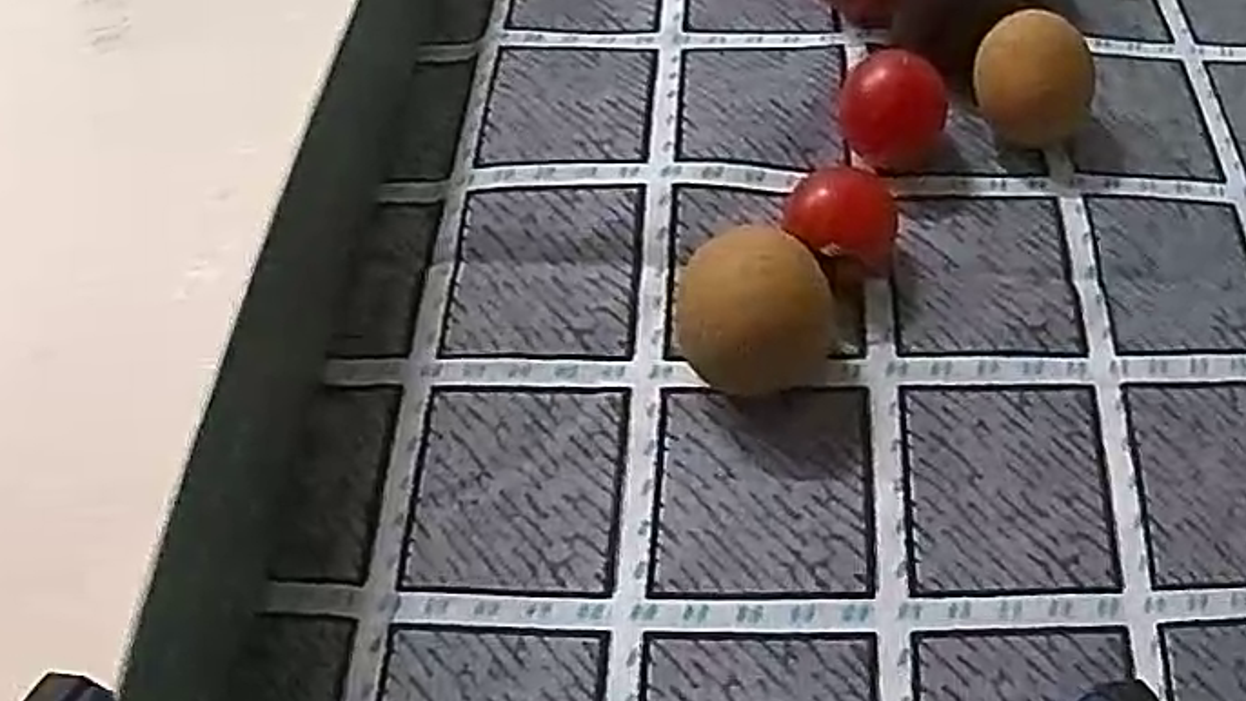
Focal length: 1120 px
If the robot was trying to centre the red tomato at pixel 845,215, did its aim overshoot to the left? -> yes
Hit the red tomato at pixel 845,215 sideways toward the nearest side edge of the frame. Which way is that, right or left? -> right
